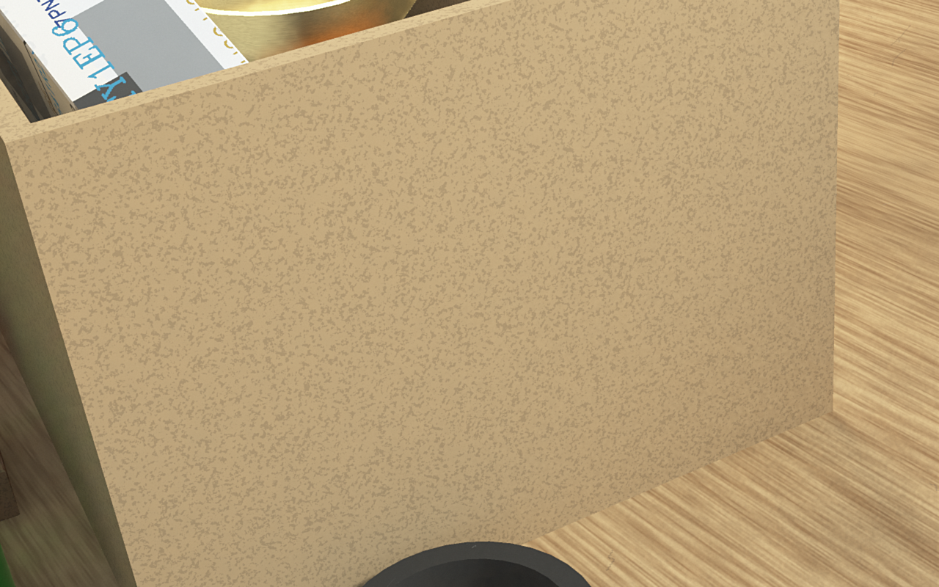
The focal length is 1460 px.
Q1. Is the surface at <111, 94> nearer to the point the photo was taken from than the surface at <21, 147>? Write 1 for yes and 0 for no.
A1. 0

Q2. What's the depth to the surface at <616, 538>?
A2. 57.5 cm

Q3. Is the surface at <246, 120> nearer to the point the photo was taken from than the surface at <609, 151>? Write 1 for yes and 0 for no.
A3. 1

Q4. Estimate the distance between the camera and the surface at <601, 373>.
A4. 56.0 cm

